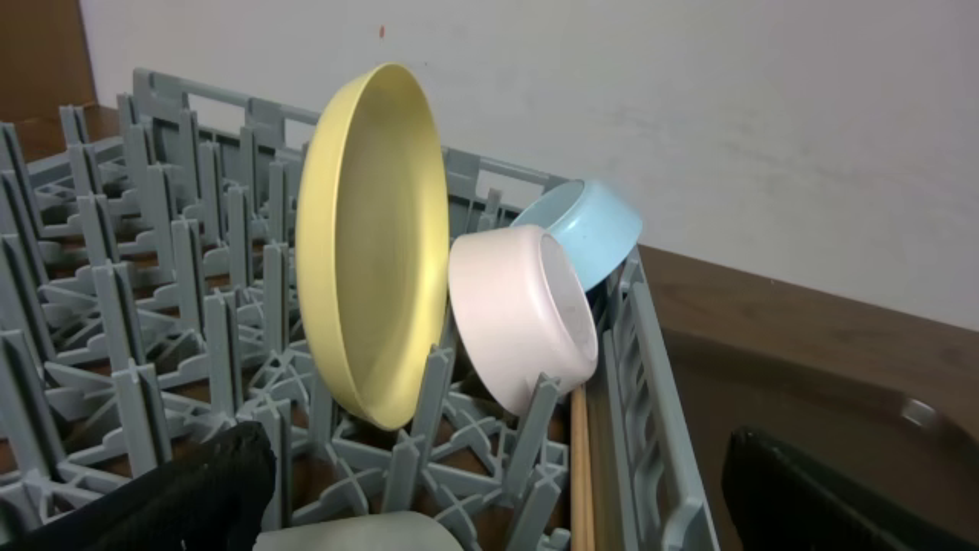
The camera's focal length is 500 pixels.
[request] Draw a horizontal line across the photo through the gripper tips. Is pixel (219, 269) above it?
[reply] Yes.
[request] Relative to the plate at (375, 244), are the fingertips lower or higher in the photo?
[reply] In the photo, the fingertips appear lower than the plate at (375, 244).
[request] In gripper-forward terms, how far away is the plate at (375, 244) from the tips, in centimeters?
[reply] 18.5 cm forward.
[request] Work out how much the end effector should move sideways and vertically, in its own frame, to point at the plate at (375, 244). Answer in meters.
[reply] It's 0.065 m left and 0.033 m down in the gripper's frame.
